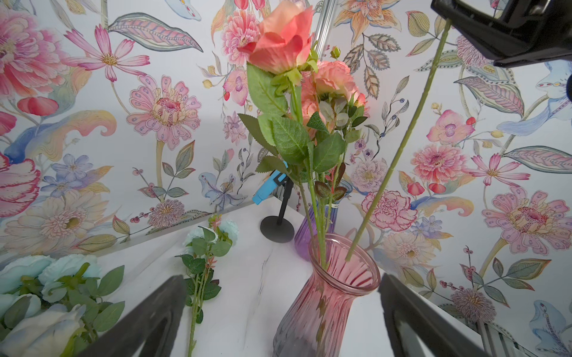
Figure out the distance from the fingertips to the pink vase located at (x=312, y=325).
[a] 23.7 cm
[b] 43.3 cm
a

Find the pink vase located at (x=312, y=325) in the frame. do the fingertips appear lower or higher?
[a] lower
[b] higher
b

